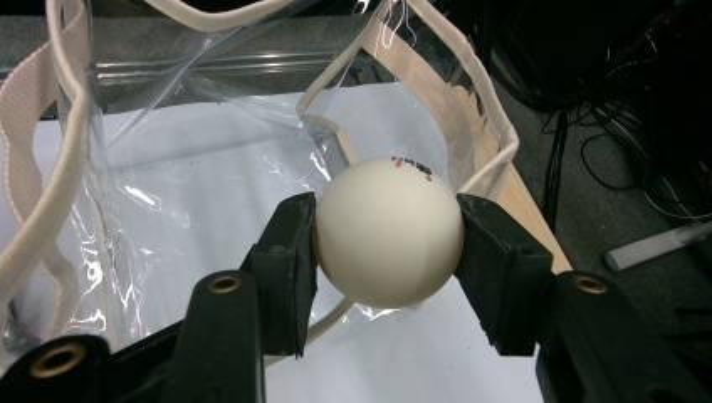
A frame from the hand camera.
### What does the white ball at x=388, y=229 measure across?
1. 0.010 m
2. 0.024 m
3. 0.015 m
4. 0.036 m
4

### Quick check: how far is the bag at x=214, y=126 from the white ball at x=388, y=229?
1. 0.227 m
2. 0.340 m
2

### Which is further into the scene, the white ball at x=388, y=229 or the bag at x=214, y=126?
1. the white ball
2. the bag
2

